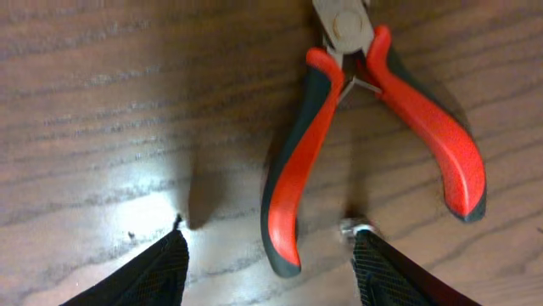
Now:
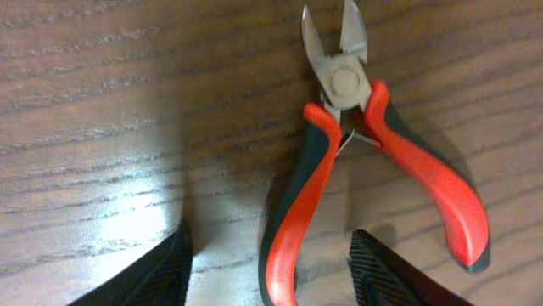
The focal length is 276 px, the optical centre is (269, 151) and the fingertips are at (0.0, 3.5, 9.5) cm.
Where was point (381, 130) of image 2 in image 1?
[383, 75]
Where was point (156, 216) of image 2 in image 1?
[161, 165]
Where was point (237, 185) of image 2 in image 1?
[240, 135]
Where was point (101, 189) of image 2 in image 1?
[107, 138]
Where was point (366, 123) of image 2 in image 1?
[368, 68]
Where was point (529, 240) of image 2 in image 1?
[525, 194]
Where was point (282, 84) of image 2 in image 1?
[285, 31]
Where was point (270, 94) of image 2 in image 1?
[273, 42]
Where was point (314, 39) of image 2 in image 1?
out of view
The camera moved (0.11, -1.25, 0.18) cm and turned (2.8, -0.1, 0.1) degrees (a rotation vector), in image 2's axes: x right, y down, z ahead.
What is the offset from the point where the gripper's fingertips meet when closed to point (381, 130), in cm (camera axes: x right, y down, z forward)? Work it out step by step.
Same point in image 1: (383, 75)
Lens distortion: small
Corrected for the turn = (383, 75) rotated by (-2.8, 0.1, -0.1) degrees = (382, 89)
Parallax in y = 89 − 130 = -41 px
Pixels from centre = 89 − 151 = -62 px
Depth = (focal length × move down − pixels from centre × move ahead) ÷ parallax = (276 × (-1.25) − (-62) × 0.18) ÷ (-41) = (-345 − (-11.16)) ÷ (-41) = -333.84 ÷ (-41) = 8.1 cm
Right of the camera = (x − centre x) × depth ÷ focal length = (381 − 269) × 8.1 ÷ 276 = 3.3 cm
Down from the camera = (y − centre y) × depth ÷ focal length = (130 − 151) × 8.1 ÷ 276 = -0.6 cm
Offset = (right, down, depth) − fingertips = (3.3, -0.6, 8.1) − (0.0, 3.5, 9.5) = (3.3, -4.1, -1.4) cm
Between the fingers? no
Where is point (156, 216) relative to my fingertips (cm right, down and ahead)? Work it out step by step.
Same point in image 1: (161, 165)
Lens distortion: small
Corrected for the turn = (161, 165) rotated by (-2.8, 0.1, -0.1) degrees = (161, 179)
Parallax in y = 179 − 216 = -37 px
Pixels from centre = 179 − 151 = 28 px
Depth = (focal length × move down − pixels from centre × move ahead) ÷ parallax = (276 × (-1.25) − 28 × 0.18) ÷ (-37) = (-345 − 5.04) ÷ (-37) = -350.04 ÷ (-37) = 9.5 cm
Right of the camera = (x − centre x) × depth ÷ focal length = (156 − 269) × 9.5 ÷ 276 = -3.9 cm
Down from the camera = (y − centre y) × depth ÷ focal length = (216 − 151) × 9.5 ÷ 276 = 2.2 cm
Offset = (right, down, depth) − fingertips = (-3.9, 2.2, 9.5) − (0.0, 3.5, 9.5) = (-3.9, -1.3, 0.0) cm
Between the fingers? maybe
